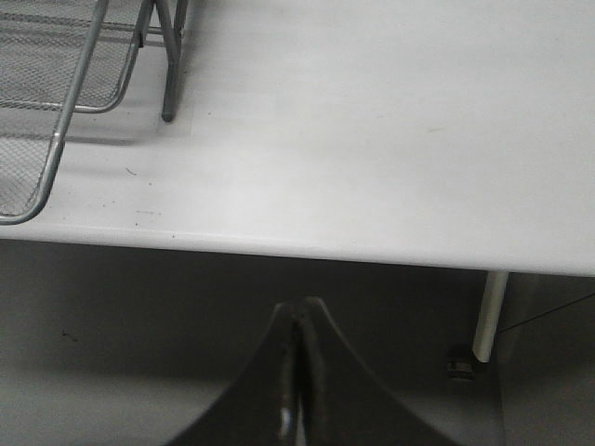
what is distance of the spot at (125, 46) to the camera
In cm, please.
Depth: 41 centimetres.
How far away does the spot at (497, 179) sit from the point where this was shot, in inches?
The depth is 16 inches.
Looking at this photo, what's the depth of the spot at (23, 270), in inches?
Approximately 43 inches.
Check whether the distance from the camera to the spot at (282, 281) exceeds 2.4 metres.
No
